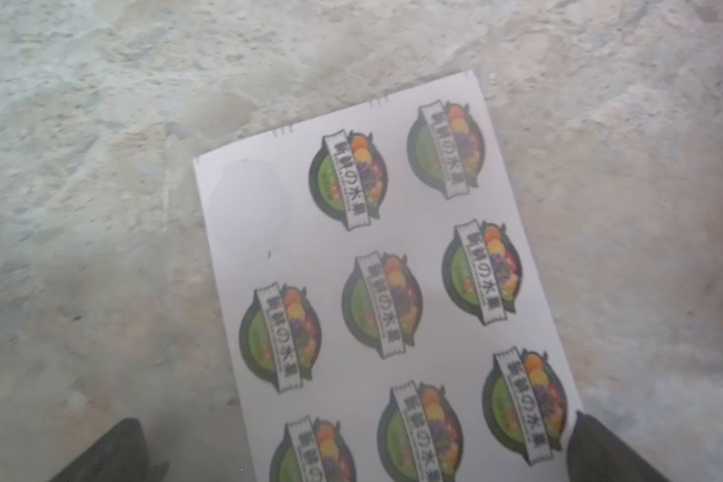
Input: Give me the in-plane correction for aiming the gripper at the sticker sheet at (406,385). Report lengths in m. Use signs: + is left and down.
Output: [-0.011, -0.007]
Input: In its own camera frame, must the tool tip rise or drop to point straight at the label at (510,364)?
Output: up
Input: Measure the sideways offset of the label at (510,364) from the jaws. Report lengths in m. Count left as positive.
Output: -0.035
Input: How far must I push the gripper forward so the fingertips line up with the sticker sheet at (406,385) (m)?
Output: 0.006
Input: Range to the label at (510,364) (m)?
Output: 0.098
